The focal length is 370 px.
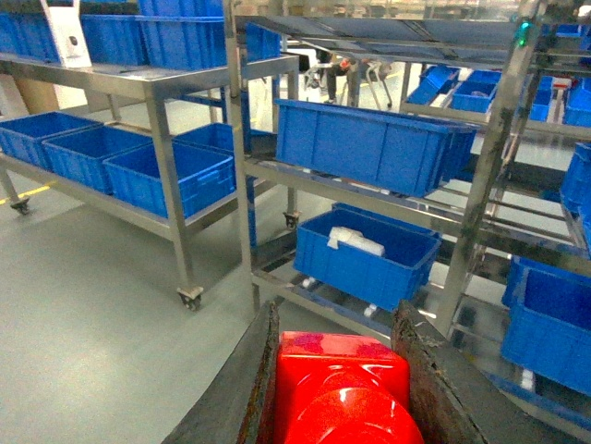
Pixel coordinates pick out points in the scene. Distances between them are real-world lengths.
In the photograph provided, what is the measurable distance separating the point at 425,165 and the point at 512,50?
0.29 metres

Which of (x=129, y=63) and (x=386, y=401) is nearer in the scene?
(x=386, y=401)

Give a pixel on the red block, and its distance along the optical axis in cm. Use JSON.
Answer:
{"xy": [342, 393], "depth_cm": 7.4}

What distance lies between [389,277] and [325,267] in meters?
0.23

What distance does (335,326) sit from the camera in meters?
1.47

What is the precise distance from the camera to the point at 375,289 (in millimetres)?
1171

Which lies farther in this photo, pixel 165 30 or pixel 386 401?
pixel 165 30

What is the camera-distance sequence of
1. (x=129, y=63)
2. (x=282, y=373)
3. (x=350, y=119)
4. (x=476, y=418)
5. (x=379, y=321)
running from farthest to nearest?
(x=129, y=63), (x=379, y=321), (x=350, y=119), (x=282, y=373), (x=476, y=418)

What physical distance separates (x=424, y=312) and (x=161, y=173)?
1.07m

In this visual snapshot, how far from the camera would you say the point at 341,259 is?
1.21 meters

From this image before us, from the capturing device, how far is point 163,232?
1.37 metres

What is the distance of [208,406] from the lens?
2.53 inches

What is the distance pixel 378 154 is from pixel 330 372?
2.931 feet

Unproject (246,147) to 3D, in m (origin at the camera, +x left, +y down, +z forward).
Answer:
(0.158, -0.244, 1.087)

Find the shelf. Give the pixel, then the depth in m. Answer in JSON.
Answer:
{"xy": [489, 148], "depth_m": 0.722}

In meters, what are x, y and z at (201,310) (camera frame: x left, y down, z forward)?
(0.406, 0.327, 1.534)

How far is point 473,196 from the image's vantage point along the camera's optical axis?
0.77 m

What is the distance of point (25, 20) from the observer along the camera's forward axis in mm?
1528

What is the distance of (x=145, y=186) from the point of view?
1385mm
